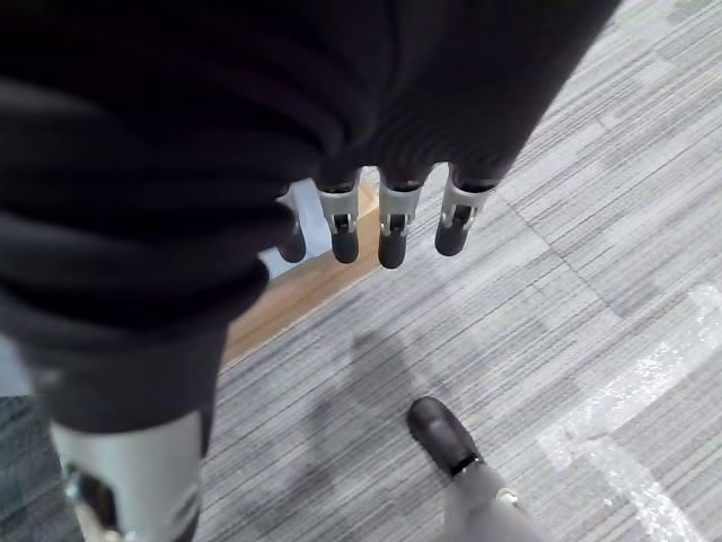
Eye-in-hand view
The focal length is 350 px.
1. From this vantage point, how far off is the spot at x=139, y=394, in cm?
10.7 centimeters
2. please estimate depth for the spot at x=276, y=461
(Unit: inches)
21.8 inches
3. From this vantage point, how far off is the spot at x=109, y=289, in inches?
3.3 inches
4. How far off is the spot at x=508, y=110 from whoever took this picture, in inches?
3.1 inches
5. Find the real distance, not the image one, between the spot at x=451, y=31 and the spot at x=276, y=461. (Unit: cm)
59.8 centimeters
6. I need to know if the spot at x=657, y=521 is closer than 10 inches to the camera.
No
